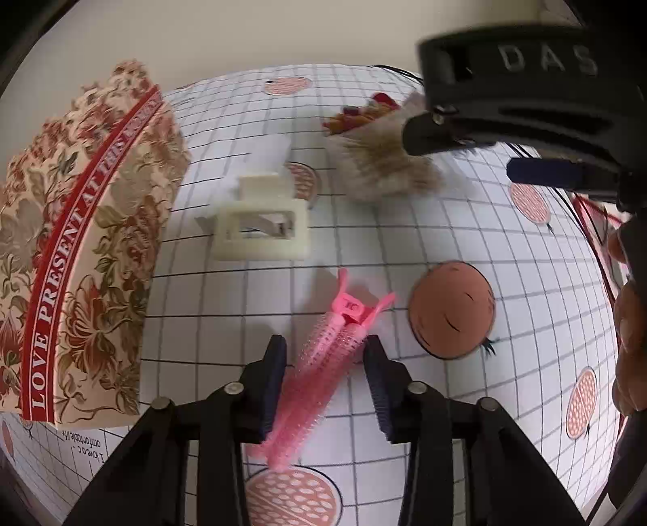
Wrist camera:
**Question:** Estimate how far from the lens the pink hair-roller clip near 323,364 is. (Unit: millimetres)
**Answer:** about 119 millimetres

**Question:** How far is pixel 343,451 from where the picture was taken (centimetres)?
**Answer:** about 10.9 centimetres

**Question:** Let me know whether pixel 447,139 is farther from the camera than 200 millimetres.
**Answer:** no

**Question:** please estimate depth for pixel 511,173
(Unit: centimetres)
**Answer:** about 12.1 centimetres

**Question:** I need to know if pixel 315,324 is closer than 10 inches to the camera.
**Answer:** yes

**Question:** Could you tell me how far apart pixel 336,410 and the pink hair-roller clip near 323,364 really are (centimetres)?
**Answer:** about 2.8 centimetres

